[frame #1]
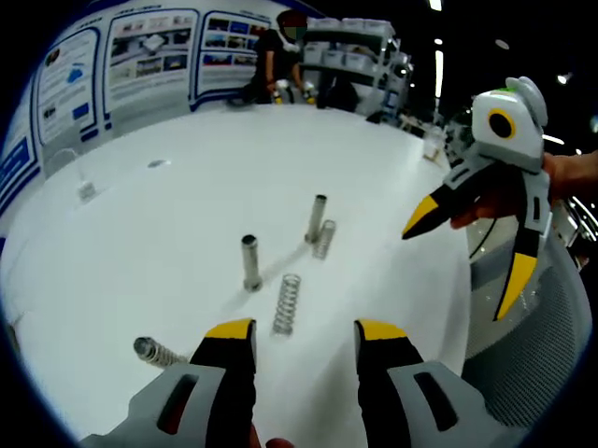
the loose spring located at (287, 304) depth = 0.162 meters
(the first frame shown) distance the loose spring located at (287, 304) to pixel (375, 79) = 2.341 meters
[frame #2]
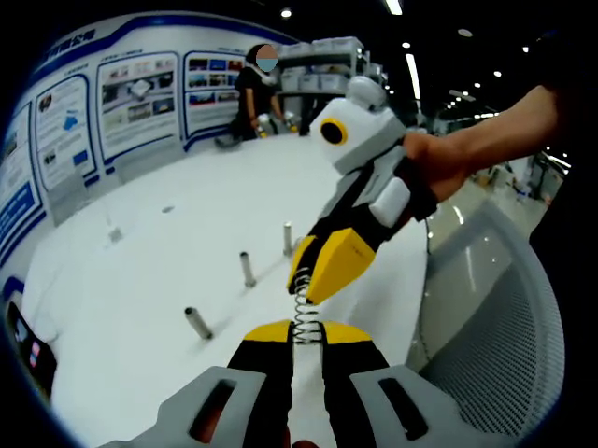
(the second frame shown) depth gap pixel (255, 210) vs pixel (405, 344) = 0.260 meters
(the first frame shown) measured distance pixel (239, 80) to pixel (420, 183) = 2.429 meters
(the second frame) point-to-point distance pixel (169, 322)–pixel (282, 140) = 1.319 meters
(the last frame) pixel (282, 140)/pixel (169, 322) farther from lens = pixel (282, 140)
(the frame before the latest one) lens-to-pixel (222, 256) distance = 0.189 meters
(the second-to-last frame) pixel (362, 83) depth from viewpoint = 1.956 meters
